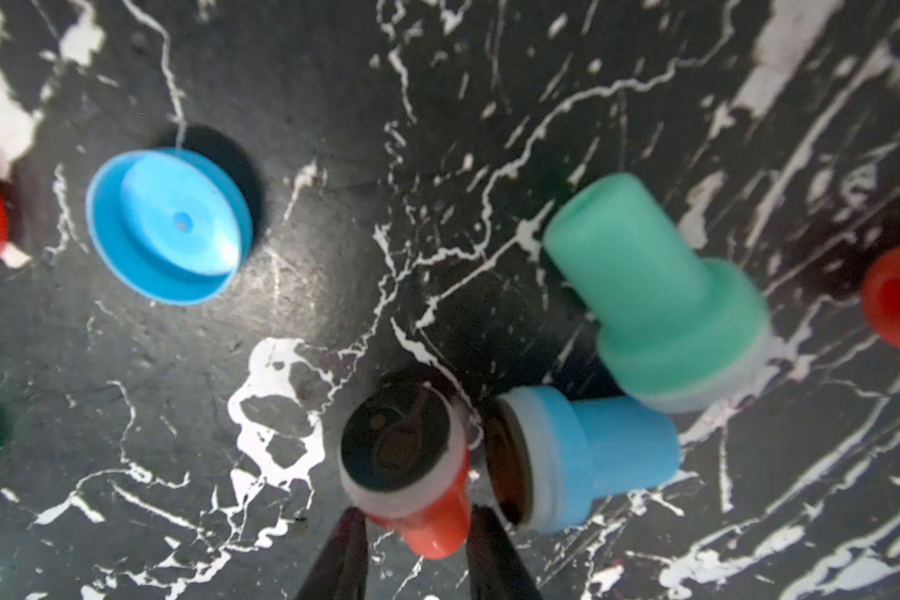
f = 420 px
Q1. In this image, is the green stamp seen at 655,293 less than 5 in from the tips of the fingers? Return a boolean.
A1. true

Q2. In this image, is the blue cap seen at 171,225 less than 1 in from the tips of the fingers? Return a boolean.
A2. false

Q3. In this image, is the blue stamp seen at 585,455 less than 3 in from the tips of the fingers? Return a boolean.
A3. true

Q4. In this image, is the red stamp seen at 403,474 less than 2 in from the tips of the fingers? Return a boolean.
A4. true

